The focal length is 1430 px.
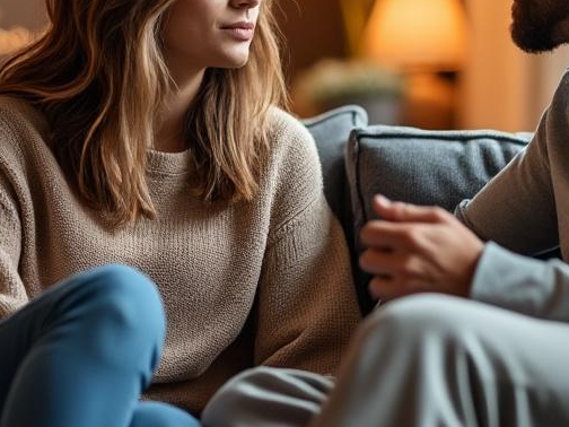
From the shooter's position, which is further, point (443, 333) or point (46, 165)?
point (46, 165)

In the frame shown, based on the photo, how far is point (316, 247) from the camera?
208 cm

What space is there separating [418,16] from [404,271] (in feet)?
10.2

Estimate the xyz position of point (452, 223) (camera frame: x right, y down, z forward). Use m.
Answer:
(0.18, 0.01, 1.57)

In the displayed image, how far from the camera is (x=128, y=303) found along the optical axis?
1.59m

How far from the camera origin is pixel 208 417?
1.74 meters

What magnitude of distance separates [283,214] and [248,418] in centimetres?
47

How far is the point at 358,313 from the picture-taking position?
203cm

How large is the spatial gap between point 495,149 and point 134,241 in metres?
0.58

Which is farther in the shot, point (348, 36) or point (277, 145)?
point (348, 36)

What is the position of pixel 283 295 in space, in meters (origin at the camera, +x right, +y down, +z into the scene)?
(0.00, 0.12, 2.03)

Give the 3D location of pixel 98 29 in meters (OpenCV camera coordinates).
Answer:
(-0.27, -0.26, 2.05)

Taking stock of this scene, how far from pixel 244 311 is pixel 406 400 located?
2.24 ft

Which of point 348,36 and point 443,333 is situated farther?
point 348,36

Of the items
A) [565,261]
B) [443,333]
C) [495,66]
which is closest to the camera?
[443,333]

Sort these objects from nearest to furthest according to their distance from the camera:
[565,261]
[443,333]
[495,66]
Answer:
1. [443,333]
2. [565,261]
3. [495,66]

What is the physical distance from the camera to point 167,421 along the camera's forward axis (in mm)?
1657

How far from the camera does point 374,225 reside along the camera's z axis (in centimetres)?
159

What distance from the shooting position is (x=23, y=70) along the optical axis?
207 centimetres

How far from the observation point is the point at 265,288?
204 centimetres

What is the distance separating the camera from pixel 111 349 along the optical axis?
1.56 m

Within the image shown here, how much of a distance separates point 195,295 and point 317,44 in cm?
305

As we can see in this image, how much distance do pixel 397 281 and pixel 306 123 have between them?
30.1 inches
